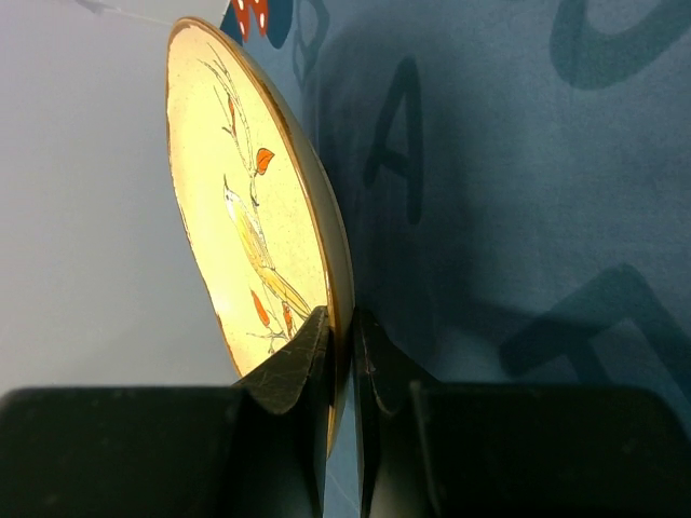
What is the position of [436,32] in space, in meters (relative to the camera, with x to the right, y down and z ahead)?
(0.032, -0.076, 0.143)

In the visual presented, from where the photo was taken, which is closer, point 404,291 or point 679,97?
point 679,97

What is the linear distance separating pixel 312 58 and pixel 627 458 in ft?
0.815

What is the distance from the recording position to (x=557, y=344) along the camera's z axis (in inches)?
4.47

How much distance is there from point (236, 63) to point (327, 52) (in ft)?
0.306

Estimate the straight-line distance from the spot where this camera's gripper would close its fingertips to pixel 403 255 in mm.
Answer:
44

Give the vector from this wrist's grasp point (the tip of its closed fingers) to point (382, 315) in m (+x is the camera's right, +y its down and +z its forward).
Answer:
(0.019, 0.006, 0.050)

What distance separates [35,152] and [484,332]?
51.6 centimetres

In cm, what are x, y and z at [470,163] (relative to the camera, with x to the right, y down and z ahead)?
(4.1, -3.0, 13.5)

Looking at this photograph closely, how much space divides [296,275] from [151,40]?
463 mm

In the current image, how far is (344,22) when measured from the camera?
20.1 cm

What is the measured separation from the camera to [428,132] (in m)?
0.153

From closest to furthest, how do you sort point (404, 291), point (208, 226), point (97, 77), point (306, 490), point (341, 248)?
point (306, 490)
point (341, 248)
point (404, 291)
point (208, 226)
point (97, 77)

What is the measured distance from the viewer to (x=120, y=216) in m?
0.500

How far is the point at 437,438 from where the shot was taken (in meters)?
0.034

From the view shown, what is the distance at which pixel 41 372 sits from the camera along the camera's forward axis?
478 mm

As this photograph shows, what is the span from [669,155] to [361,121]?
0.133 m

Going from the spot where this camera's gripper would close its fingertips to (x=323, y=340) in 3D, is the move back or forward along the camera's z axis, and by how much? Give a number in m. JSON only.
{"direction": "back", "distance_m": 0.035}

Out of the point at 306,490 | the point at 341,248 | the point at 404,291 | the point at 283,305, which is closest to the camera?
the point at 306,490

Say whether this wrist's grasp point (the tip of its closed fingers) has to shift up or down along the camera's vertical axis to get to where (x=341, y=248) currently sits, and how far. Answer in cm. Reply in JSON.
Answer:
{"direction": "up", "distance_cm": 2.3}

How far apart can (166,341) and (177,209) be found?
6.54 inches

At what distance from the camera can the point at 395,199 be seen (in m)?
0.178

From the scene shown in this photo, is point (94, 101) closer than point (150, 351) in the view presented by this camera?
Yes

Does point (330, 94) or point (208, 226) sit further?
point (208, 226)

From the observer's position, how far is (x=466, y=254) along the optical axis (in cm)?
14.2

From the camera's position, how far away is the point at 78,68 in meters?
0.469

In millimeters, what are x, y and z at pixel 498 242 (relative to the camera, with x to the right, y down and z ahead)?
(48, -5, 129)
